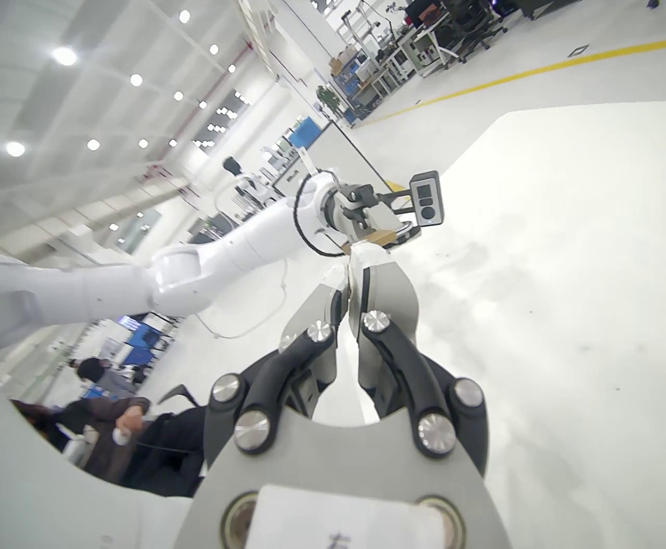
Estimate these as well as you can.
(1) whats closer to the camera the spot at column 84, row 215 or the spot at column 566, row 393
Solution: spot at column 566, row 393
(2) Which is closer to where the photo was taken from, the spot at column 127, row 16 or the spot at column 439, row 341?
Solution: spot at column 439, row 341
(3) quick q: the spot at column 297, row 443 under 10 centimeters from the cam? Reply YES or NO.
Solution: YES
